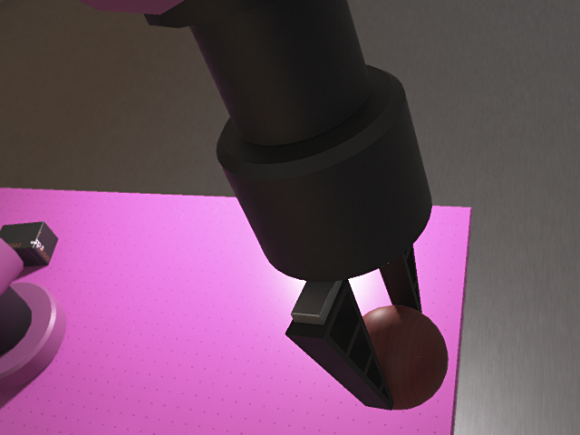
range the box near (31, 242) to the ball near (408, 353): 27 inches
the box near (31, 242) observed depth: 34 inches
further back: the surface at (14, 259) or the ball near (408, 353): the surface at (14, 259)
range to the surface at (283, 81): 8 inches
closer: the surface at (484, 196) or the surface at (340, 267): the surface at (340, 267)
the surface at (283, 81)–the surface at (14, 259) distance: 23 inches
